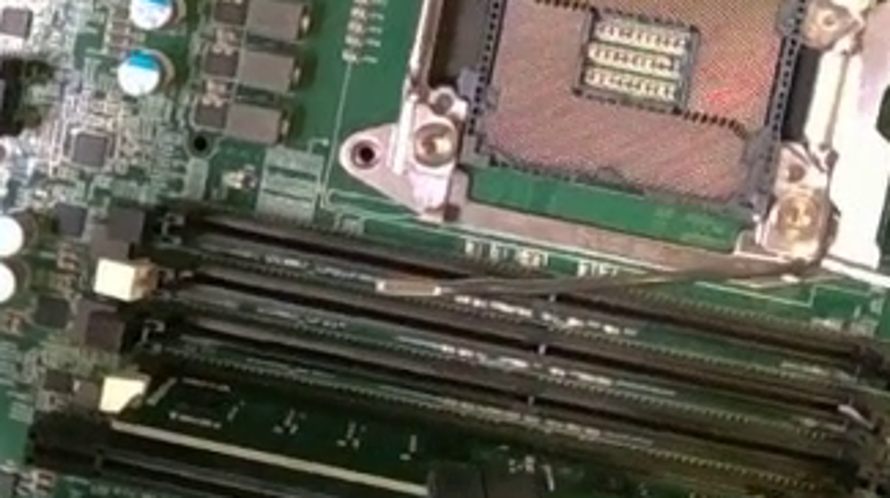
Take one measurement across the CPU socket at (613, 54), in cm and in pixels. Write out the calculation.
True span ≈ 8.6 cm
Edges: (420, 16), (876, 107)
Span in pixels = sqrt((876 - 420)^2 + (107 - 16)^2) = 465 px
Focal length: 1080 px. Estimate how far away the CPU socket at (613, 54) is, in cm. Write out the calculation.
Distance = focal length * true span / span in pixels = 1080 * 8.6 / 465 = 20.0 cm
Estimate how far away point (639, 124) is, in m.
0.206
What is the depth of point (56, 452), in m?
0.206
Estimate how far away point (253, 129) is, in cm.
20.6
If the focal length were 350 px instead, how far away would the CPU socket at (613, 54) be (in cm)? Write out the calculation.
Distance = focal length * true span / span in pixels = 350 * 8.6 / 465 = 6.5 cm
